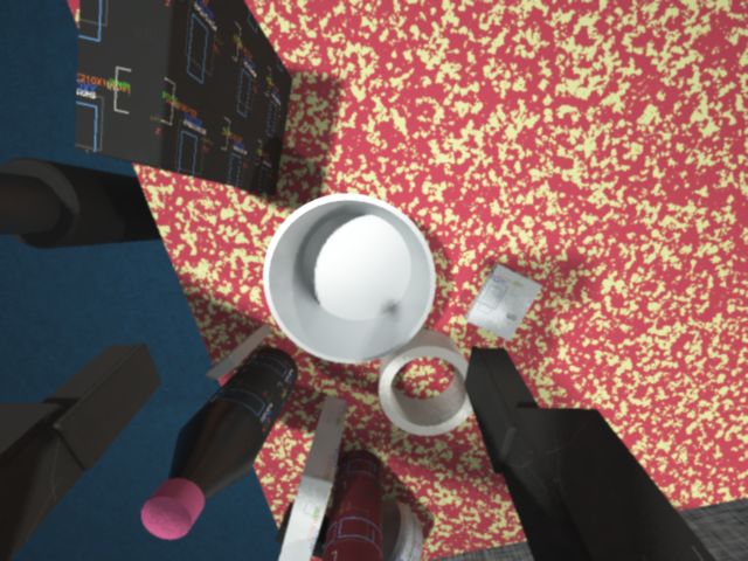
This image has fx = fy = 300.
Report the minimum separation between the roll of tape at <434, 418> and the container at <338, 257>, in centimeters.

2

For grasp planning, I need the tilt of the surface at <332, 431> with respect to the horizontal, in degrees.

90

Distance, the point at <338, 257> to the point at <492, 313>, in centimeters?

17

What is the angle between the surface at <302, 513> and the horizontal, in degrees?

0

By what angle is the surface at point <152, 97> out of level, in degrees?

0

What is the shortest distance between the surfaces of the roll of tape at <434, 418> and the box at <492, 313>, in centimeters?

3

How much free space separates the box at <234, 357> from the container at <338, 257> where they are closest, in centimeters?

5

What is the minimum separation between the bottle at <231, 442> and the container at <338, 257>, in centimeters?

6

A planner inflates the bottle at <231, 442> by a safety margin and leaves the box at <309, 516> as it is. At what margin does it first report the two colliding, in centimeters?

4

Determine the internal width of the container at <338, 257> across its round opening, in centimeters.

13

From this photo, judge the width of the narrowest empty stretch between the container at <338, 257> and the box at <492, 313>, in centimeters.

7

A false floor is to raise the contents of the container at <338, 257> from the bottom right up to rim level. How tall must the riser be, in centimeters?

8

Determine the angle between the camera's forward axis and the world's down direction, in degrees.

11

